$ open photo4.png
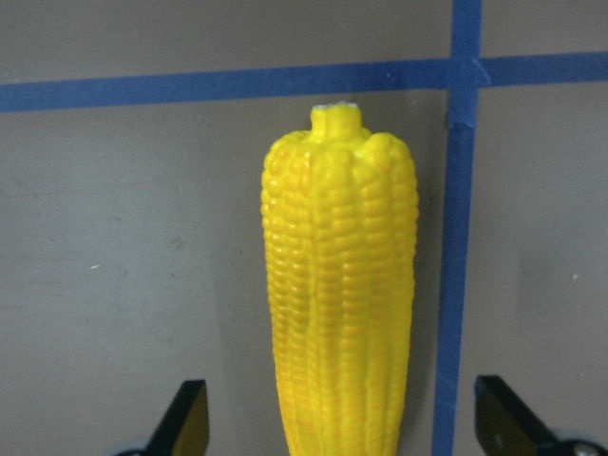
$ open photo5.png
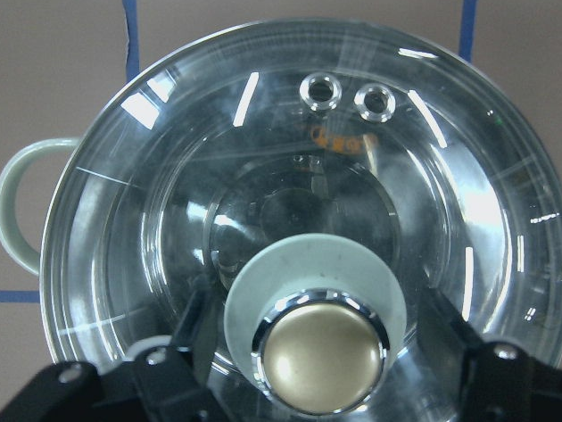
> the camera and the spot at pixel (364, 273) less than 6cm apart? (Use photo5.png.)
no
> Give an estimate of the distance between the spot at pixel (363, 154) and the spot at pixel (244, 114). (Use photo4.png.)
5.9cm
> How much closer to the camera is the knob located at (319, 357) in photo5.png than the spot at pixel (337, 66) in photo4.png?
2.6cm
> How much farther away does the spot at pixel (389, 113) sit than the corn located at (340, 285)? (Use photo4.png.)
3.3cm
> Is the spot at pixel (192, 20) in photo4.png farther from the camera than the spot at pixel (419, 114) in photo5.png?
no
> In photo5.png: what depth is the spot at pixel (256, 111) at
14.6cm
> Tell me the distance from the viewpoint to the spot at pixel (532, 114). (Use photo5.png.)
30.6cm
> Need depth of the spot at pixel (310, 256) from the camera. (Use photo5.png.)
14.6cm
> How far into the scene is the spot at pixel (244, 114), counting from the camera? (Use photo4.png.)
16.2cm
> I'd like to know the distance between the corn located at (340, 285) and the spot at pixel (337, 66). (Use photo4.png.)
7.9cm
